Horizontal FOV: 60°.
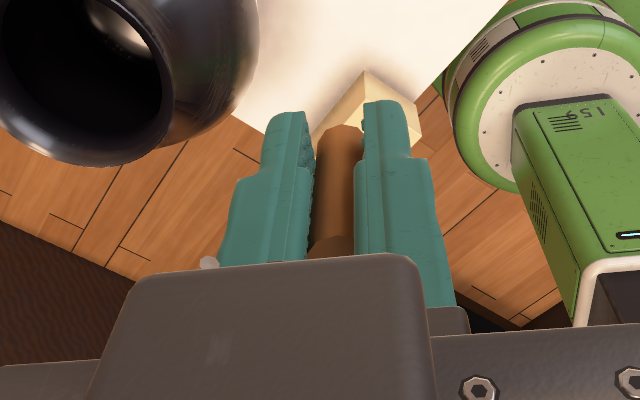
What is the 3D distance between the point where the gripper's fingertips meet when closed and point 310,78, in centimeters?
59.3

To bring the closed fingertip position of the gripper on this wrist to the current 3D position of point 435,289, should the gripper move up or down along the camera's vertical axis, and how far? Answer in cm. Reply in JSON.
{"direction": "down", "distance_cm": 3.0}

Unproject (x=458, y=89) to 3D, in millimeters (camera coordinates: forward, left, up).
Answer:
(1109, -279, 222)

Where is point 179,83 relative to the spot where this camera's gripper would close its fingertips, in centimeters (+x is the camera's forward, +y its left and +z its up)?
(33.5, 13.2, 8.9)

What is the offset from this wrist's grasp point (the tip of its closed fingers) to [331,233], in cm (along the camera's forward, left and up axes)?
(-3.4, 0.3, -2.2)

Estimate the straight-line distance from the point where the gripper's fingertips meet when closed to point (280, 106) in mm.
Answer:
616

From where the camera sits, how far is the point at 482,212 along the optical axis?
1866 millimetres

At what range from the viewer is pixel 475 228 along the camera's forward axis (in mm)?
1912

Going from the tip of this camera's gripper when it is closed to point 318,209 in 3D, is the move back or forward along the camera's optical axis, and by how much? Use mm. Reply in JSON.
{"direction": "back", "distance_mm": 24}

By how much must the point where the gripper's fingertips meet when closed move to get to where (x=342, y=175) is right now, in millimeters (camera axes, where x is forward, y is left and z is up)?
(-16, 0, -8)

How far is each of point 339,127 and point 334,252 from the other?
0.05 meters

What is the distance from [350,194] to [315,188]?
1.3cm

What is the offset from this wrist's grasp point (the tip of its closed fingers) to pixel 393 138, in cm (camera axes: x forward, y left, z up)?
(-2.7, -1.1, 0.0)

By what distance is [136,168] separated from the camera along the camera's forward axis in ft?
5.92

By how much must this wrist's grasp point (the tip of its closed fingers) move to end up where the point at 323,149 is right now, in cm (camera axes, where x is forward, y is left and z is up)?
(-0.2, 0.5, 0.0)

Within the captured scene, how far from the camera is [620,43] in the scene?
0.97 metres

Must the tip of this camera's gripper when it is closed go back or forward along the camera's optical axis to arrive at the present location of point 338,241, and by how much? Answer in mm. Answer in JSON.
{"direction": "back", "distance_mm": 34}

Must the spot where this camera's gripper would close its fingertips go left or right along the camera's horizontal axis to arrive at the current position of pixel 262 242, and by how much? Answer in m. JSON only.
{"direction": "left", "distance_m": 0.017}

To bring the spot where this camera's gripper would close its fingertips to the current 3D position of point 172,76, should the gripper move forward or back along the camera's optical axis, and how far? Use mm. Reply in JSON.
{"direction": "forward", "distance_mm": 320}
